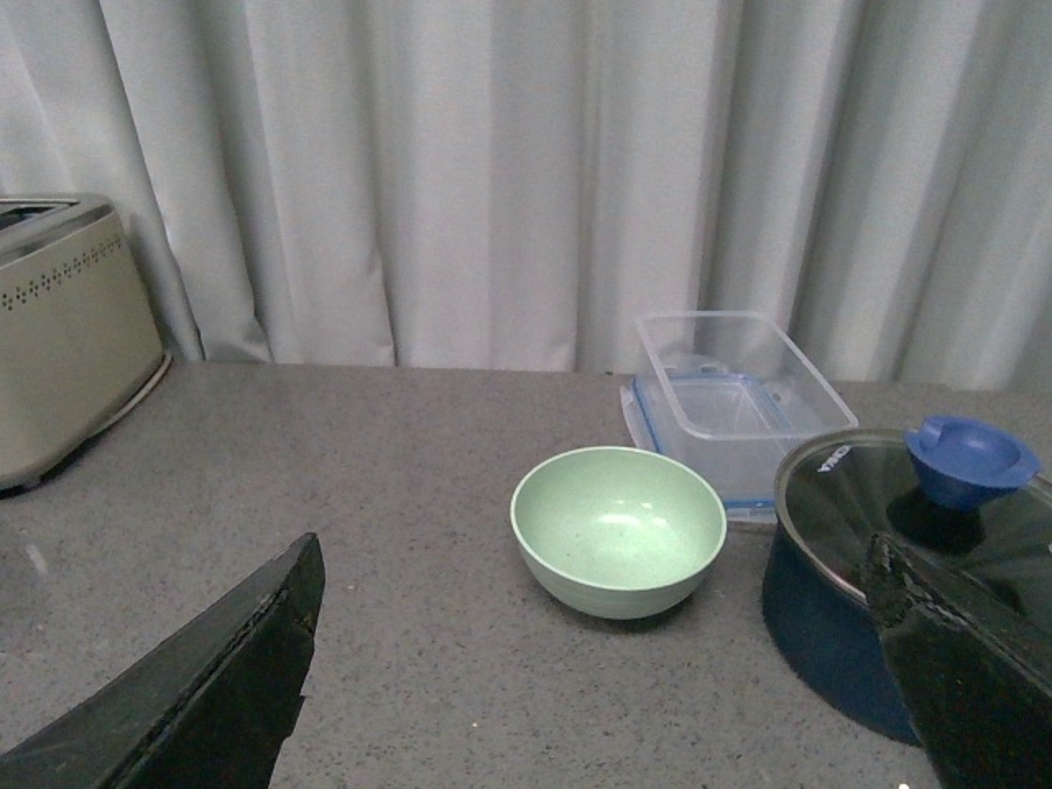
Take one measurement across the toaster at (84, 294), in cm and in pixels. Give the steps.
Physical size ≈ 23.0 cm
Edges: (84, 194), (84, 439)
Size in the image = 439 − 194 = 245 px
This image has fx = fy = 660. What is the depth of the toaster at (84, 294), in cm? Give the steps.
Distance = focal length × physical size / size in the image = 660 × 23.0 / 245 = 62.0 cm
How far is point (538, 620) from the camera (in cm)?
41.4
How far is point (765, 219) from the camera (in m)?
0.618
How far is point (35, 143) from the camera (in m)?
0.619
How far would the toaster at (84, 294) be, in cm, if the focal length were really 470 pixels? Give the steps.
Distance = focal length × physical size / size in the image = 470 × 23.0 / 245 = 44.1 cm
